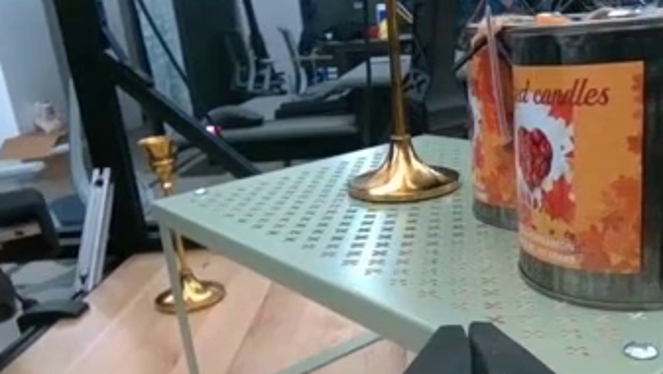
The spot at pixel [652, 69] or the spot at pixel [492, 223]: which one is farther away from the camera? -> spot at pixel [492, 223]
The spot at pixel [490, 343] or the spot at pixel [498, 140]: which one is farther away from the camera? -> spot at pixel [498, 140]
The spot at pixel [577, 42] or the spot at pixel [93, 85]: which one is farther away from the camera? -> spot at pixel [93, 85]
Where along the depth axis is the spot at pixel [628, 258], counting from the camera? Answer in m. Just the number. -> 0.171
